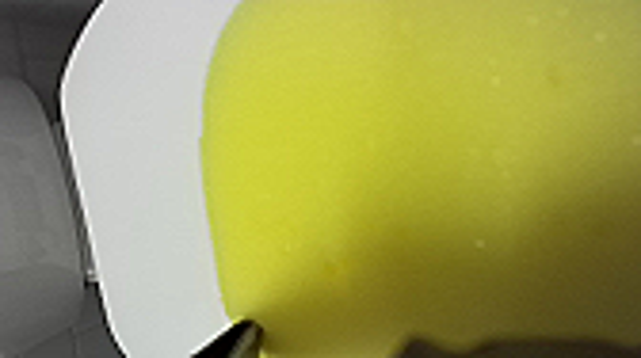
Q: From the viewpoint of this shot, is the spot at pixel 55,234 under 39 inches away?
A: Yep.
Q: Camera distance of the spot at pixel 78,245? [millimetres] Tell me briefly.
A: Along the camera's viewing axis, the spot at pixel 78,245 is 416 millimetres out.
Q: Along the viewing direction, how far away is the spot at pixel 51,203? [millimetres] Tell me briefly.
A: The camera is separated from the spot at pixel 51,203 by 391 millimetres.
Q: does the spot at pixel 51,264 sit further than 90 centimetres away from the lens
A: Nope.
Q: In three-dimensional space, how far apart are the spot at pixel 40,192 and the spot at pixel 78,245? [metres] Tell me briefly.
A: Going straight from the spot at pixel 40,192 to the spot at pixel 78,245 covers 0.079 metres.
